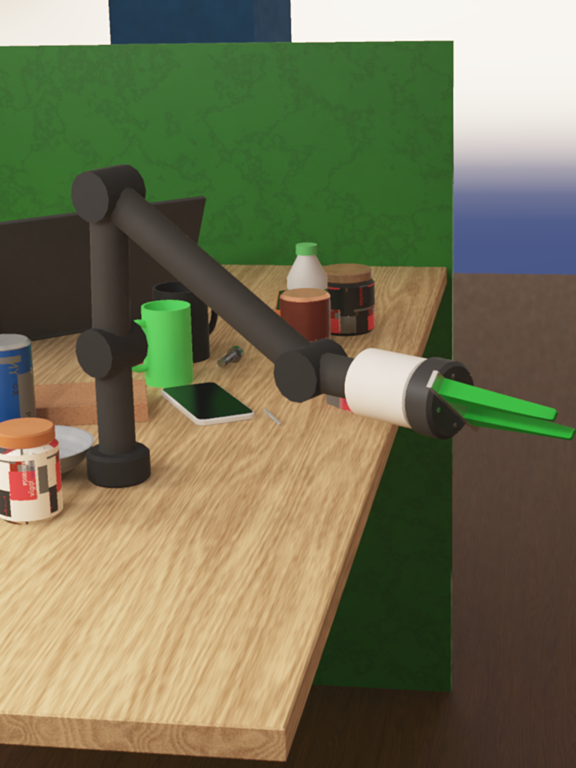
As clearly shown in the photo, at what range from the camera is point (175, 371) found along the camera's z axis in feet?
7.014

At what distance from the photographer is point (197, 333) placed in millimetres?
2251

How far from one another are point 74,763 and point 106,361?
131.9 cm

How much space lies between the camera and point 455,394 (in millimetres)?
1478

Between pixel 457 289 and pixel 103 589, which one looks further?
pixel 457 289

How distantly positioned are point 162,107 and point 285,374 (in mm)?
1329

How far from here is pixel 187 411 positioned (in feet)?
6.596

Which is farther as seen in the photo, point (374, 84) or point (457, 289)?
point (457, 289)

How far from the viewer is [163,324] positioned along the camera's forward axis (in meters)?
2.118

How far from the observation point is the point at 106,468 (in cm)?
175.8

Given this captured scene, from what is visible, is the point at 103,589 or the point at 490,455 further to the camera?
the point at 490,455

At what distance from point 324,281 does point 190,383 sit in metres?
0.257

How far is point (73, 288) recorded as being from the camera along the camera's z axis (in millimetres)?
2381

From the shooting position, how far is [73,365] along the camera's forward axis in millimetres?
2262

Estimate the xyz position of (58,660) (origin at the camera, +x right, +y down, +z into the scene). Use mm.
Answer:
(-194, 233, 1358)

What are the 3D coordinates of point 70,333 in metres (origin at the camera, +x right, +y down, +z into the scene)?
(-0.328, -0.076, 2.429)

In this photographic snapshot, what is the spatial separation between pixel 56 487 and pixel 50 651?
32.2 cm

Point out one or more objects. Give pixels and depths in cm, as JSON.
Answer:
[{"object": "jar", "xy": [29, 472], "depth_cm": 164.5}]
